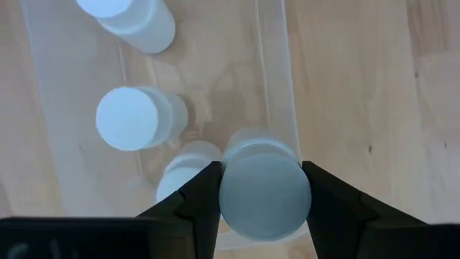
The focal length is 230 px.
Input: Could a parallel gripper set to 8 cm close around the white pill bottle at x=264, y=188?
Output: Yes.
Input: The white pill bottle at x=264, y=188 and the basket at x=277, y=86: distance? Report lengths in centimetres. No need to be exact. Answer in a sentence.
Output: The straight-line distance between the white pill bottle at x=264, y=188 and the basket at x=277, y=86 is 14 cm.
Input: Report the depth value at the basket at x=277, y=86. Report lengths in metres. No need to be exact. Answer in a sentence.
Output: The camera sees the basket at x=277, y=86 at a depth of 0.21 m.
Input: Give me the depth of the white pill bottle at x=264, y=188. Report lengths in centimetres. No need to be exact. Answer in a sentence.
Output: Looking through the camera, the white pill bottle at x=264, y=188 is about 9 cm away.
